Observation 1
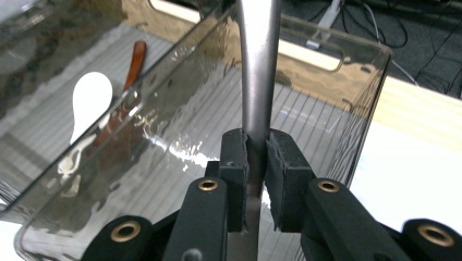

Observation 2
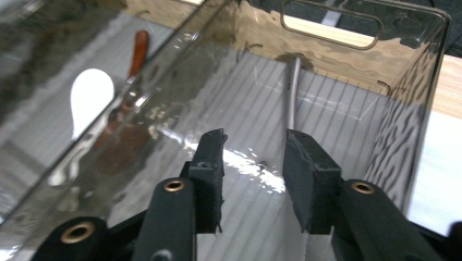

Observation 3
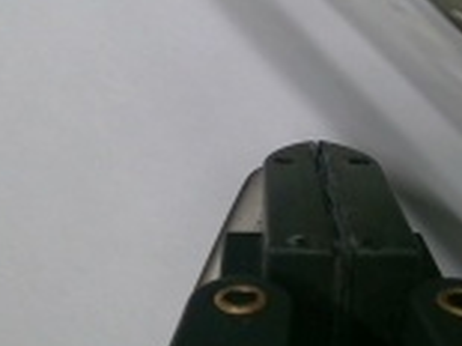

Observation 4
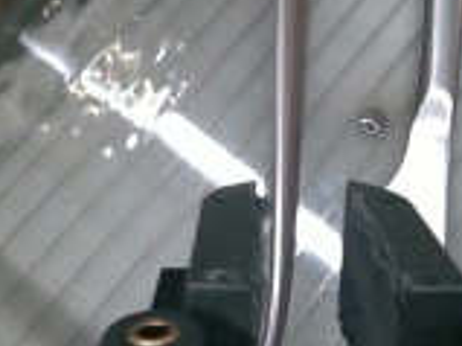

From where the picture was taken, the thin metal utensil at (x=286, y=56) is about 18.4 centimetres away.
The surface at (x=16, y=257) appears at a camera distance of 16.4 centimetres.
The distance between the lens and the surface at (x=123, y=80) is 18.1 centimetres.
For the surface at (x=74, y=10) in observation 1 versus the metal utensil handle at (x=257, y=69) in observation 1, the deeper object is the surface at (x=74, y=10) in observation 1.
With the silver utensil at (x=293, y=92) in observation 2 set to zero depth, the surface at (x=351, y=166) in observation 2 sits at -3.6 centimetres.
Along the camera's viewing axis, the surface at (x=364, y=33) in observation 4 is 18.8 centimetres out.
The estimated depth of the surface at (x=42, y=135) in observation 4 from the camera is 17.5 centimetres.
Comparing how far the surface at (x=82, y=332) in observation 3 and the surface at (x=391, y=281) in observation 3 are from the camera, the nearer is the surface at (x=391, y=281) in observation 3.
